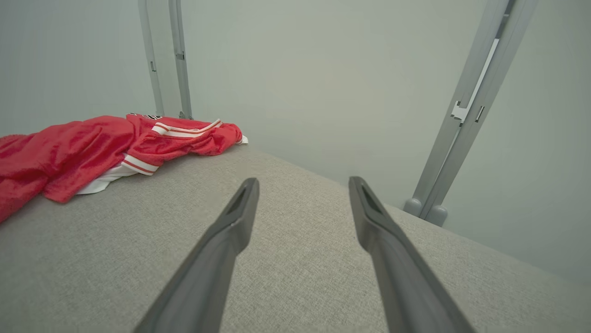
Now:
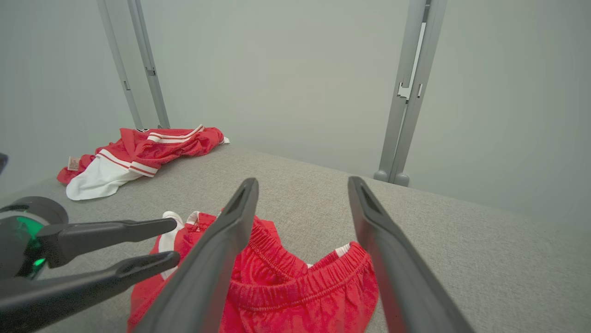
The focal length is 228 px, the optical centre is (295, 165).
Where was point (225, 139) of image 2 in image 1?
[244, 139]
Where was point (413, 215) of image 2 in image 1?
[473, 287]
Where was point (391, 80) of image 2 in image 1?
[446, 97]
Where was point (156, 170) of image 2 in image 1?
[155, 168]
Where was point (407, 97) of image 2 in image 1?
[462, 119]
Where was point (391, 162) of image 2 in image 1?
[429, 191]
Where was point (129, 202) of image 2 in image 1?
[114, 205]
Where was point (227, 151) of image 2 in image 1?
[243, 154]
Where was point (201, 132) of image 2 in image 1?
[217, 128]
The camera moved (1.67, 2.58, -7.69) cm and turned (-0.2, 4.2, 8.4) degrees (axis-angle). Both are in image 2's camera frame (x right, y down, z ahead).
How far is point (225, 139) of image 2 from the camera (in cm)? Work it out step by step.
Match in image 1: (244, 139)
Lens distortion: small
Corrected for the turn = (244, 139) rotated by (0.2, -4.2, -8.4) degrees = (223, 147)
Disparity in y = 147 - 139 = 8 px, too small to triangulate
Depth ≈ 58.0 cm
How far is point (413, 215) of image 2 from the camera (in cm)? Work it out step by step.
Match in image 1: (473, 287)
Lens distortion: too large to triangulate
Depth ≈ 31.4 cm
